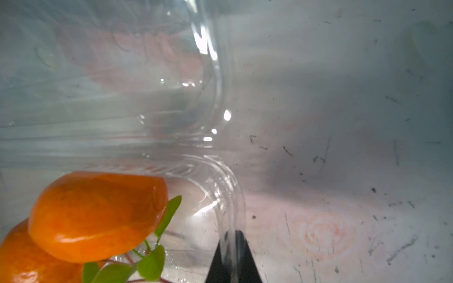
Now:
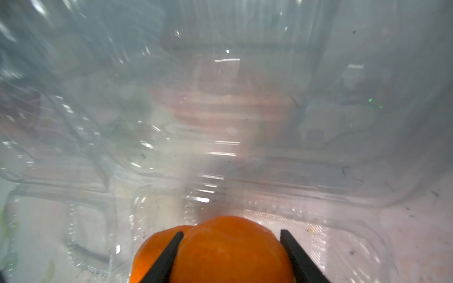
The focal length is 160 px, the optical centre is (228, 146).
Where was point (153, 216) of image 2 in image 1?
hidden
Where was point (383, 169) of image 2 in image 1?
[278, 137]
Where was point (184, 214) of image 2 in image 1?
hidden
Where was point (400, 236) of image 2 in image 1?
[286, 196]
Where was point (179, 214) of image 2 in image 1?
hidden
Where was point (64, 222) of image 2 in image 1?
out of view
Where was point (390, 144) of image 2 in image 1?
[285, 115]
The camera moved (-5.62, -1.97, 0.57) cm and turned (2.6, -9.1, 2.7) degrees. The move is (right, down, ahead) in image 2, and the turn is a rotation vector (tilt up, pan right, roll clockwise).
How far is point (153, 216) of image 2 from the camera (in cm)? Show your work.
Match in image 1: hidden, so can't triangulate
Estimated depth ≈ 18.5 cm
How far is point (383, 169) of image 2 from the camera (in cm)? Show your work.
Match in image 1: (278, 137)
Lens distortion: small
With the camera's turn undone = (278, 137) rotated by (-2.6, 9.1, -2.7) degrees = (307, 141)
Parallax in x = 307 - 383 = -76 px
Pixels from centre = 307 - 228 = 79 px
Depth = (focal length × move right - pixels from centre × move ahead) / parallax = (160 × (-5.62) - 79 × 0.57) / (-76) = (-899.2 - 45.03) / (-76) = -944.23 / (-76) = 12.4 cm
